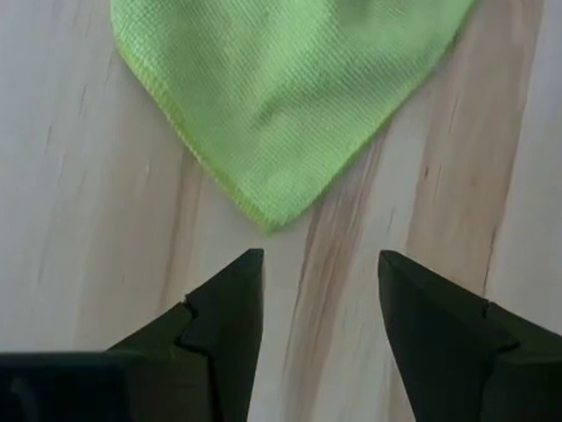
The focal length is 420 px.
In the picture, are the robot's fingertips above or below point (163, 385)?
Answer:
above
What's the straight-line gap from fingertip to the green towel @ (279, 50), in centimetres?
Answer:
10.0
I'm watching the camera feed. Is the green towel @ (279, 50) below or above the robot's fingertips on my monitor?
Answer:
above
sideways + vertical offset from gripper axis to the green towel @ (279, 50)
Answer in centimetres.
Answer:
1.3 left / 5.3 up
